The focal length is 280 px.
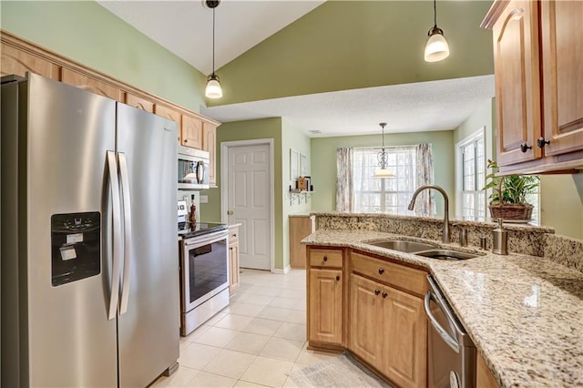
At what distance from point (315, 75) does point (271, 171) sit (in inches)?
65.2

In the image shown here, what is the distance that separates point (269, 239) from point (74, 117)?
3.53 metres

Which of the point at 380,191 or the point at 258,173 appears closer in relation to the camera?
the point at 258,173

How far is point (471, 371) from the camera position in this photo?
0.94 m

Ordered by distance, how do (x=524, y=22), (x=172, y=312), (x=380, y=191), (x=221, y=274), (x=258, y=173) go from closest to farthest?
(x=524, y=22) → (x=172, y=312) → (x=221, y=274) → (x=258, y=173) → (x=380, y=191)

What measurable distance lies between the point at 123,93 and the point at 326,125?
139 inches

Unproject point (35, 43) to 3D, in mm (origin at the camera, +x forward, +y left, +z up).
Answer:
(1943, 1754, 1035)

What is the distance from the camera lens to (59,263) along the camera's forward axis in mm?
1326

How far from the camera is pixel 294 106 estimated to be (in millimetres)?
4059

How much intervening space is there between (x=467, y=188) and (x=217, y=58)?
15.6 ft

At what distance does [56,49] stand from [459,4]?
383 cm

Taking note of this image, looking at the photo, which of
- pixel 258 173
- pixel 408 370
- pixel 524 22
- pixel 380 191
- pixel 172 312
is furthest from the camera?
pixel 380 191

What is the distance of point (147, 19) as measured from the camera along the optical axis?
2.87m

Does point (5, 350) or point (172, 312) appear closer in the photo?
point (5, 350)

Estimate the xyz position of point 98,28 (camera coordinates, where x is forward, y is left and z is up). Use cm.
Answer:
(255, 174, 149)

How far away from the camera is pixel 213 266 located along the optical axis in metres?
2.92

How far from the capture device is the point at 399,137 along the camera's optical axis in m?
6.11

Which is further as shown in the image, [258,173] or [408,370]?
[258,173]

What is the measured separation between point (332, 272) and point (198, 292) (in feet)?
4.38

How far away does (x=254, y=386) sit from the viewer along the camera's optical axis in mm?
1894

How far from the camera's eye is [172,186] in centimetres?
205

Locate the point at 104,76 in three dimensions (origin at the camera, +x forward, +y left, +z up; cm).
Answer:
(221, 146, 92)

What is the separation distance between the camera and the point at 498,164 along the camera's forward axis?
1.49 m
